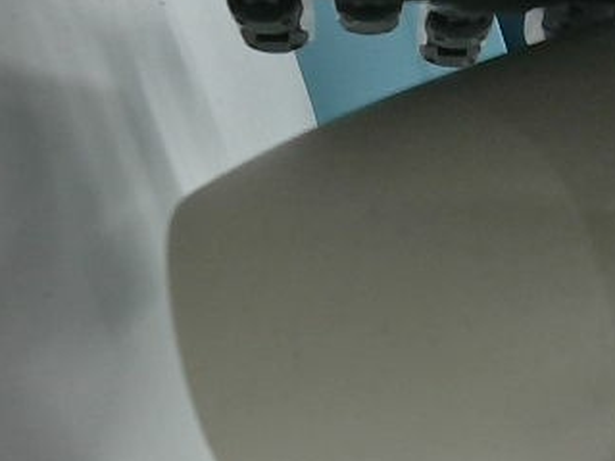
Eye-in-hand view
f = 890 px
What's the z-distance of the spot at pixel (189, 458) from the camera in centimeters? No need to be exact.
22cm

If I'm looking through this camera, how far away is the spot at pixel (198, 373) in centimeters? No need to be exact.
13cm

What's the depth of the spot at pixel (27, 160) in this frame in centimeters? No need to be exact.
18cm

If I'm looking through this camera, how far away is the spot at pixel (235, 325) in centimeters? No need to be exact.
13cm

From this vantage point, how far off is the spot at pixel (431, 398) in centimeters? No need to be exact.
11cm

Could you work out the distance between the spot at pixel (481, 287) and the spot at pixel (331, 252) in centimeters? No need to be exact.
2cm

How far is the spot at pixel (481, 287) from where the picture was taken in centimeters? No need to be exact.
11cm

distance the spot at pixel (198, 373) and the spot at pixel (27, 160)
Use centimeters. No need to be exact.
8cm

